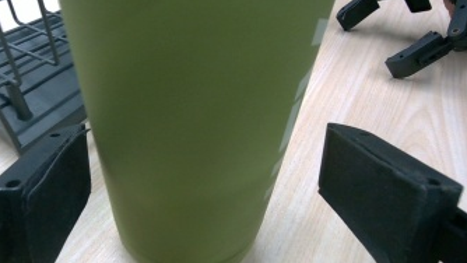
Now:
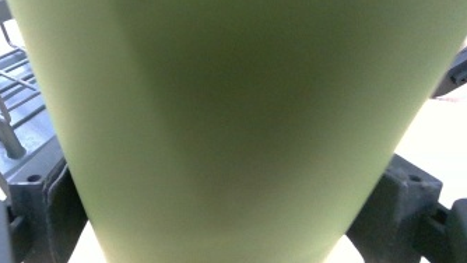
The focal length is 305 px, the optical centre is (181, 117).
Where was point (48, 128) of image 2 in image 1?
[52, 96]
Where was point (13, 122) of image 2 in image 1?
[22, 89]
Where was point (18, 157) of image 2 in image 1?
[27, 119]
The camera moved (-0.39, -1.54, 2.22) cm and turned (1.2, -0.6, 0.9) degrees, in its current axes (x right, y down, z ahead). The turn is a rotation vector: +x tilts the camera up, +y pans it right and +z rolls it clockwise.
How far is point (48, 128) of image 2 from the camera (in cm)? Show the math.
Match in image 1: (52, 96)
Lens distortion: small
Without the rotation = (52, 96) rotated by (-1.2, 0.6, -0.9) degrees = (56, 104)
Disparity in y = 104 - 128 = -24 px
Pixels from centre = 104 - 117 = -13 px
Depth = (focal length * move down - pixels from centre * move ahead) / disparity = (305 * (-1.54) - (-13) * 2.22) / (-24) = (-469.7 - (-28.86)) / (-24) = -440.84 / (-24) = 18.4 cm
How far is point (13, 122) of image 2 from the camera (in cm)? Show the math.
Match in image 1: (22, 89)
Lens distortion: small
Without the rotation = (22, 89) rotated by (-1.2, 0.6, -0.9) degrees = (26, 98)
Disparity in y = 98 - 122 = -24 px
Pixels from centre = 98 - 117 = -19 px
Depth = (focal length * move down - pixels from centre * move ahead) / disparity = (305 * (-1.54) - (-19) * 2.22) / (-24) = (-469.7 - (-42.18)) / (-24) = -427.52 / (-24) = 17.8 cm
